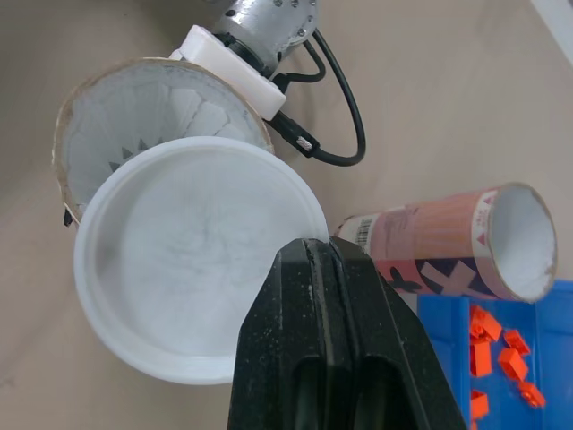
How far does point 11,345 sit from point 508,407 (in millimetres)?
440

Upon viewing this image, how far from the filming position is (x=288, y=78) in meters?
0.25

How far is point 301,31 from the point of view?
209 millimetres

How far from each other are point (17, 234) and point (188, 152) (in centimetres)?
15.5

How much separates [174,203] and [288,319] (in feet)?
0.18

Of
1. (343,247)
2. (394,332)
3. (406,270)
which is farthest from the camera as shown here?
(406,270)

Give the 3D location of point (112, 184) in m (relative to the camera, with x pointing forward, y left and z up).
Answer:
(0.085, 0.043, 0.008)

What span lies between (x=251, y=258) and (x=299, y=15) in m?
0.16

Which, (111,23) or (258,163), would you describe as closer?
(258,163)

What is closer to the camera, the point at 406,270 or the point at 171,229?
the point at 171,229

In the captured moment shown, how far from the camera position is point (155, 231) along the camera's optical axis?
9.9cm

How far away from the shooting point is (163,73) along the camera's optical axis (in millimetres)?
118

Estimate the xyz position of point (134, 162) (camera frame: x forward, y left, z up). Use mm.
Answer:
(87, 38, 13)

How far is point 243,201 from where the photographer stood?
0.10m

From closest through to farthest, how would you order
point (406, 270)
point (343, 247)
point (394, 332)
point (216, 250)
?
point (394, 332), point (343, 247), point (216, 250), point (406, 270)

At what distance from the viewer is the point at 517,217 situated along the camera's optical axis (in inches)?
7.16

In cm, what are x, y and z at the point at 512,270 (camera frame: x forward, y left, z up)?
(17.4, -11.3, -2.8)

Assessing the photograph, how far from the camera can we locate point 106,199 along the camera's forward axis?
0.09 metres

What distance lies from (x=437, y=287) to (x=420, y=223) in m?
0.04

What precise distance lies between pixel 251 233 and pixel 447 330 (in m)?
0.25

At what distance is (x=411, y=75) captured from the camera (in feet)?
1.15

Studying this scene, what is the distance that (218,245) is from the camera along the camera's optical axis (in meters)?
0.11

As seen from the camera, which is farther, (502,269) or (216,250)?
(502,269)
